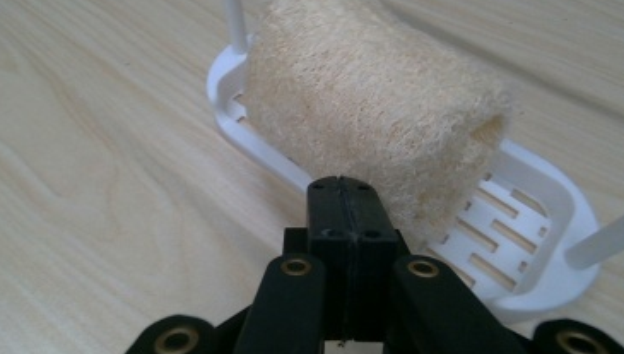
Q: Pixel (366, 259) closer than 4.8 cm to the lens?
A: No.
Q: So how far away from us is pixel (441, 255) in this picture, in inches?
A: That's 5.4 in.
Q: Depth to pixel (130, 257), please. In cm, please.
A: The camera is 13.6 cm from pixel (130, 257).
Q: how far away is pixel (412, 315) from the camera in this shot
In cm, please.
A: I'd estimate 6.1 cm.
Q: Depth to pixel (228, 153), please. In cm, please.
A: About 16.1 cm.
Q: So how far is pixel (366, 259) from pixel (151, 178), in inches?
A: The distance is about 4.4 in.
